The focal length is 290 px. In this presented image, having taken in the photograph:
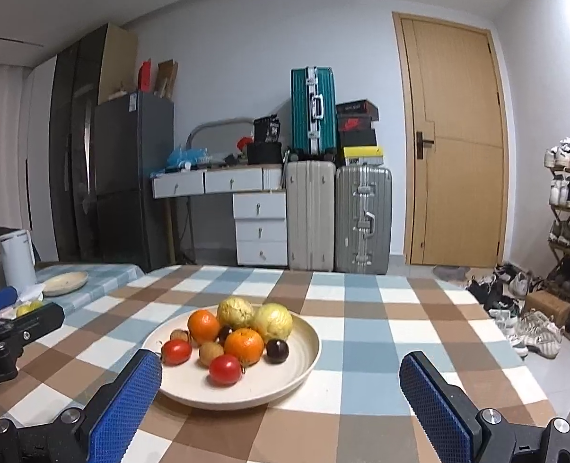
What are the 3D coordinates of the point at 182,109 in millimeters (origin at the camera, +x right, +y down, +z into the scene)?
(-904, -1123, 2348)

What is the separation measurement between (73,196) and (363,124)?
258.2 cm

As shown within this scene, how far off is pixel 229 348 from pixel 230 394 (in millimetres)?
53

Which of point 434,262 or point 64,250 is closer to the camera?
point 434,262

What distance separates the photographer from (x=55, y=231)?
2.35m

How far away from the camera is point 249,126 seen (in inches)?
87.41

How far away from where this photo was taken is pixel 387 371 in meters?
0.27

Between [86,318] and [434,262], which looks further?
[434,262]

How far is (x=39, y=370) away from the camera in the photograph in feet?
0.78

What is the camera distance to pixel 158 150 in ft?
7.06

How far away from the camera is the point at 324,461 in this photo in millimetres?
162

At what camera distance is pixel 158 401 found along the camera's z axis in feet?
0.74

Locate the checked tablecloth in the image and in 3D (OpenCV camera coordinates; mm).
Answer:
(367, 326), at (114, 128, 374)

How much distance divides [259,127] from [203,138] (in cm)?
70.1

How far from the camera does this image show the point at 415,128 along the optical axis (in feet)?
6.69

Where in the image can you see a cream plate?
(305,349)

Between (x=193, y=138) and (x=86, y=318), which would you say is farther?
(x=193, y=138)

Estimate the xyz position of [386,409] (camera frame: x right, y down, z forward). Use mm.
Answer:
(93, 156, 214)

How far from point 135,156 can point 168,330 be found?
1.99 m
